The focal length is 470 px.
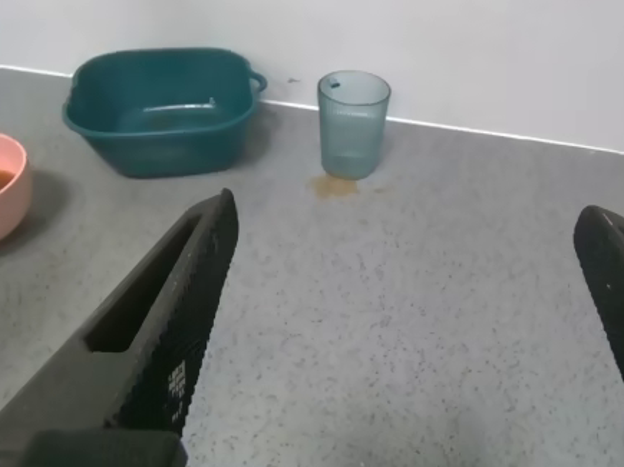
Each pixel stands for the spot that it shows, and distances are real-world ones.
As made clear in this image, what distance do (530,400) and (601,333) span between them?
0.114 m

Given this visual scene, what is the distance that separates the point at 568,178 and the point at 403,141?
0.752 feet

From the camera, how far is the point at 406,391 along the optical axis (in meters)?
0.376

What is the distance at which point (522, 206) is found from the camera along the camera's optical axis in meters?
0.547

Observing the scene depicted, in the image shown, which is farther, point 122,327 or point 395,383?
point 395,383

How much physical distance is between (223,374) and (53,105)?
51.6 centimetres

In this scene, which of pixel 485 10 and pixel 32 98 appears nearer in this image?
pixel 485 10

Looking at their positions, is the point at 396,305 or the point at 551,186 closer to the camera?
the point at 396,305

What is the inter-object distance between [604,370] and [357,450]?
233 mm

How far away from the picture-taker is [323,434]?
35.3 cm

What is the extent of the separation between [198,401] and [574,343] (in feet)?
1.096

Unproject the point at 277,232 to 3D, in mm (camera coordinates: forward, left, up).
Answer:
(512, 35, 1)

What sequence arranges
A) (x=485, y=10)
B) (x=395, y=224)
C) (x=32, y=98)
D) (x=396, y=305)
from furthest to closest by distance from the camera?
(x=32, y=98) > (x=485, y=10) > (x=395, y=224) > (x=396, y=305)

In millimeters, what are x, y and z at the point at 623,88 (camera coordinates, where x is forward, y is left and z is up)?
(587, -424, 199)

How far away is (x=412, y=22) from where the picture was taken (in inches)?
23.57

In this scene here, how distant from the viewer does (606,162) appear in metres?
0.621

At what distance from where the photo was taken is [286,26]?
639 mm

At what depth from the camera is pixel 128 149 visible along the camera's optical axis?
0.521 metres

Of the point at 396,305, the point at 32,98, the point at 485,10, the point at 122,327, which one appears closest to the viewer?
the point at 122,327

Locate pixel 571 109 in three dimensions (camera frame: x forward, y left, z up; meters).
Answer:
(0.622, -0.368, 0.176)

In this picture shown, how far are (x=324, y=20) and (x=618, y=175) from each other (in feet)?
1.493

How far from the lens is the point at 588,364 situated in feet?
1.279

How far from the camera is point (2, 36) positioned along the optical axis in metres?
0.745
